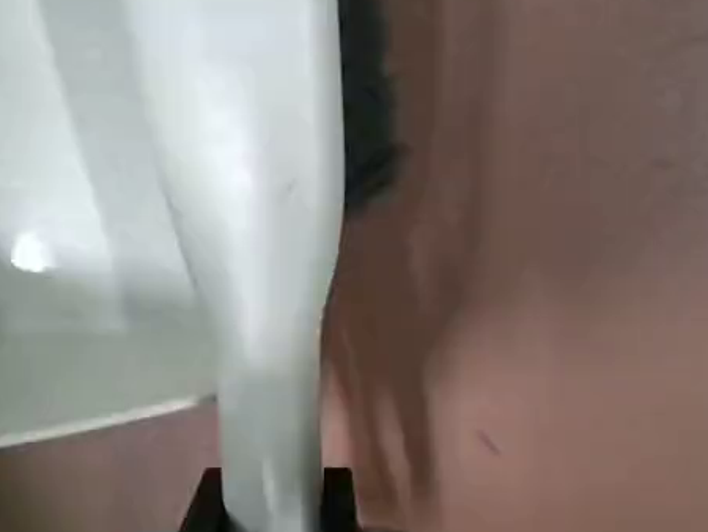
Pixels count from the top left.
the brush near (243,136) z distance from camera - 4.6 inches
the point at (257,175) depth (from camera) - 4.6 inches
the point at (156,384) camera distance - 6.8 inches
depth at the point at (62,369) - 7.3 inches
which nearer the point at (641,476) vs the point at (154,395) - the point at (154,395)
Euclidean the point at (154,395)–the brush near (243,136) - 3.4 inches
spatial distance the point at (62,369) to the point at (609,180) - 6.6 inches
